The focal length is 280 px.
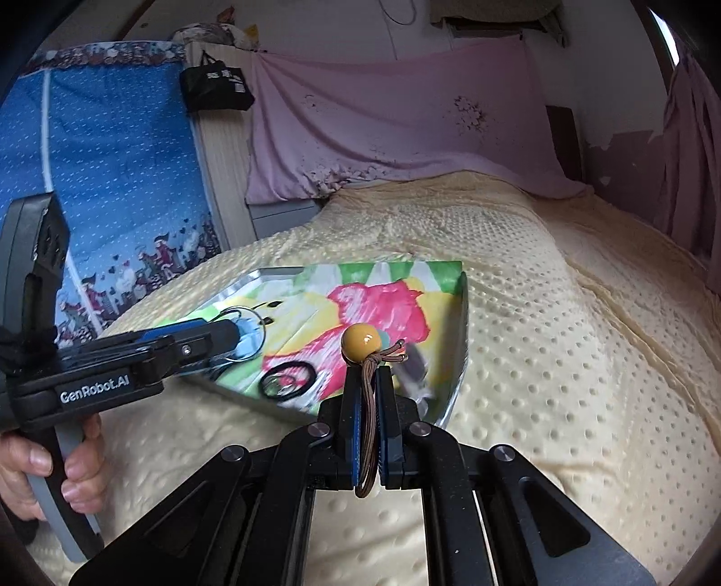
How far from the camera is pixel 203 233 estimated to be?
3.534 ft

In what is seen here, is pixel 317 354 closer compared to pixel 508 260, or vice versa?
pixel 317 354

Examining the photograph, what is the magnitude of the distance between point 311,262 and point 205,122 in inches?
48.48

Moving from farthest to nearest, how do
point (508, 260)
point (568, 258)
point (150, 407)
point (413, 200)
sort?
point (413, 200), point (568, 258), point (508, 260), point (150, 407)

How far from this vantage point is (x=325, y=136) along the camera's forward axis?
1304 millimetres

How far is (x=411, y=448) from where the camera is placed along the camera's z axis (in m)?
0.070

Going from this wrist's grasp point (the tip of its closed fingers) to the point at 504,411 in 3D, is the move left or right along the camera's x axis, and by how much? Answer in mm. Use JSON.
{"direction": "right", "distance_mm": 108}

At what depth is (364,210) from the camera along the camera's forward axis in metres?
0.950

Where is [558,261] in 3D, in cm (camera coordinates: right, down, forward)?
(35.4, -7.6, 40.6)

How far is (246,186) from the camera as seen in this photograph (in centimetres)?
139.3

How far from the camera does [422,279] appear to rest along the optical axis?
1.173 ft

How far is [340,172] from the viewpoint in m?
1.257

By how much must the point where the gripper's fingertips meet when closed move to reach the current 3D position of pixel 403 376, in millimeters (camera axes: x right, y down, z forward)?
(28, 14, 58)

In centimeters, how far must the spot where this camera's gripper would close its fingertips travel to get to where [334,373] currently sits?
12.9

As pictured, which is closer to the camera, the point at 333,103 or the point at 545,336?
the point at 545,336

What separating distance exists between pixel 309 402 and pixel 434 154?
4.188ft

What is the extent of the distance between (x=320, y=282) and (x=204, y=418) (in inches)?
10.38

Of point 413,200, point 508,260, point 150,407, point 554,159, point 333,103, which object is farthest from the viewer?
point 333,103

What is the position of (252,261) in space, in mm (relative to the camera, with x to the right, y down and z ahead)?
(-243, -94, 574)

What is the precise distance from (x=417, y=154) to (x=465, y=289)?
114.9cm

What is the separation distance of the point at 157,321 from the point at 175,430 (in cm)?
28.0

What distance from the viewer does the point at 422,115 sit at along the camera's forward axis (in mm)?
1238

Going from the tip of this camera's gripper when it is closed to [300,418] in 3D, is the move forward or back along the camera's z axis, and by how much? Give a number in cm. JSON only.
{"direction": "forward", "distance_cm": 5.6}

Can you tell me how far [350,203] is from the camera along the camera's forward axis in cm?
111.3

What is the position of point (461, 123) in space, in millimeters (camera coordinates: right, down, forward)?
(533, -971, 1195)

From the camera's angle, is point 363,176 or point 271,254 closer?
point 271,254

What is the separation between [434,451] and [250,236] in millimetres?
1615
